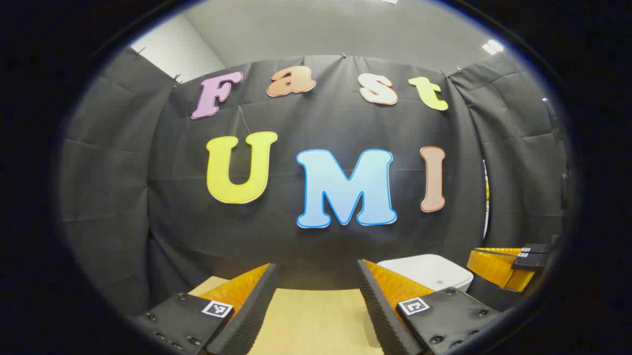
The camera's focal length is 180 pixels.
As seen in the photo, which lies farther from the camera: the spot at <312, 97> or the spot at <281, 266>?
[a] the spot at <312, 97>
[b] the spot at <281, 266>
a

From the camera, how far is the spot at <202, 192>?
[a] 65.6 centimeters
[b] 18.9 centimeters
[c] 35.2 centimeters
a

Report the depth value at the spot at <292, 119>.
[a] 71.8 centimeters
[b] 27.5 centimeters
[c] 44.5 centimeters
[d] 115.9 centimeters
a

